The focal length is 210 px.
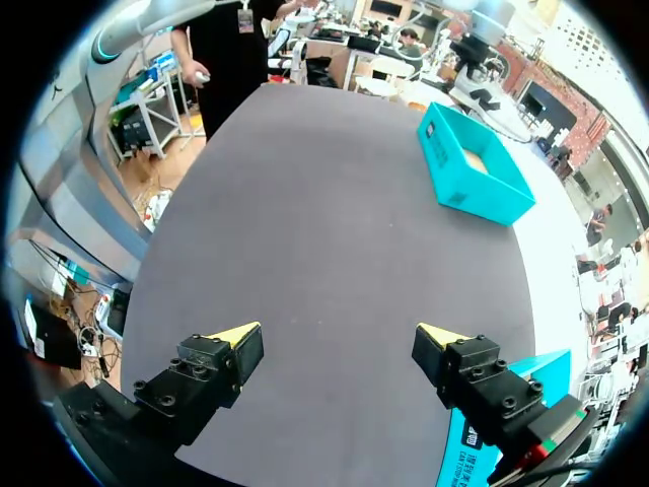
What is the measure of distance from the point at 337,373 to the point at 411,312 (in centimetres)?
16.7

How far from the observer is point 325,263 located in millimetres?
371

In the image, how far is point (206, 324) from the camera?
285mm

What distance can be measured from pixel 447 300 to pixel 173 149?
7.595 feet

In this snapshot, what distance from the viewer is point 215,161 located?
43.8 cm

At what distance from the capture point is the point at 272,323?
31.0 centimetres

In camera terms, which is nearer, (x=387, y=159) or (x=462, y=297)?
(x=462, y=297)

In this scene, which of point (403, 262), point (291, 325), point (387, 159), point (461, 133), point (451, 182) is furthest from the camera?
point (461, 133)

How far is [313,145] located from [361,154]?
0.420 feet

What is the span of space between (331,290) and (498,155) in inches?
29.53

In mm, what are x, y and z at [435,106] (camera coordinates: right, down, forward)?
(307, -457, 519)

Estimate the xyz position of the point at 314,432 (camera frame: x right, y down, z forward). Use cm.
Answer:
(-3.8, 28.4, 23.9)

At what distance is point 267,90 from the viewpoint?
0.654 m

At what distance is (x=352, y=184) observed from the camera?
1.537ft

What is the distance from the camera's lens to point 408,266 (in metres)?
0.397

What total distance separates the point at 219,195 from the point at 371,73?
3.062m

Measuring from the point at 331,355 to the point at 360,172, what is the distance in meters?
0.402

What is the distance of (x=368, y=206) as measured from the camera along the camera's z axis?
44.6 centimetres

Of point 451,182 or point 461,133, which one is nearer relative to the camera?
point 451,182

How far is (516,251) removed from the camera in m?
0.490

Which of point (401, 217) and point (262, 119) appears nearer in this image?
point (401, 217)

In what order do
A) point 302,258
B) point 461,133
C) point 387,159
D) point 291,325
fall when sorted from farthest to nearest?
point 461,133 → point 387,159 → point 302,258 → point 291,325

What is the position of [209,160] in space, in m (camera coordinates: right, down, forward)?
(-0.332, -0.226, 0.438)
